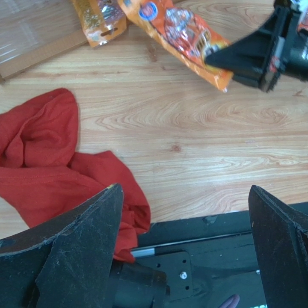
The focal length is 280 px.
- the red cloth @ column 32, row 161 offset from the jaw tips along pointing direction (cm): 15.0
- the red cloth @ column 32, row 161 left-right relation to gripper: left
